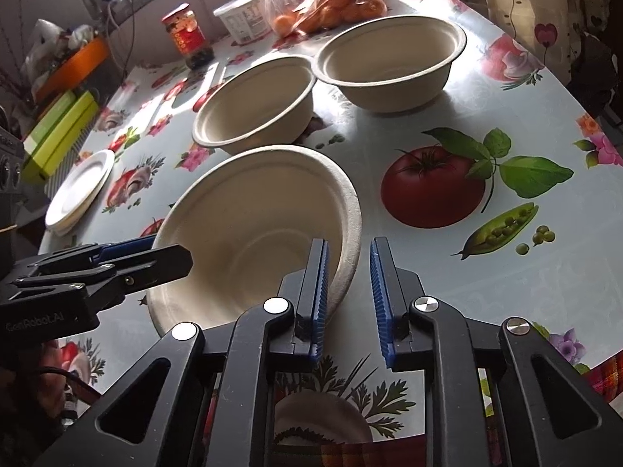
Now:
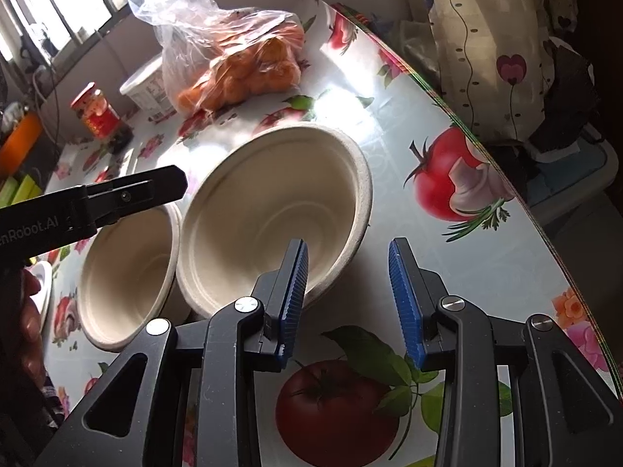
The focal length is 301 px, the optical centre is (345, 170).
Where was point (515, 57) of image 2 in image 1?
[548, 25]
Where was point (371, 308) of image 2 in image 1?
[456, 119]
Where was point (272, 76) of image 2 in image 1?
[366, 8]
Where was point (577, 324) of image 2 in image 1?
[596, 136]
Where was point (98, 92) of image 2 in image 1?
[190, 13]
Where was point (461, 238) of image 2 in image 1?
[512, 89]
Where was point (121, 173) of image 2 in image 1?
[206, 78]
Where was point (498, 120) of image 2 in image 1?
hidden
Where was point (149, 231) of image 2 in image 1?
[265, 84]
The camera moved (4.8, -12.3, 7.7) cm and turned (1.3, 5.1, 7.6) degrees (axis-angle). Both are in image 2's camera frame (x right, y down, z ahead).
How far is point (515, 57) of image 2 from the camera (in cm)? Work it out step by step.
Same point in image 1: (548, 25)
Lens distortion: too large to triangulate
Depth by eye ≈ 32.4 cm
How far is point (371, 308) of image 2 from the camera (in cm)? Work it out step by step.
Same point in image 1: (456, 119)
Lens distortion: too large to triangulate
Depth by eye ≈ 15.6 cm
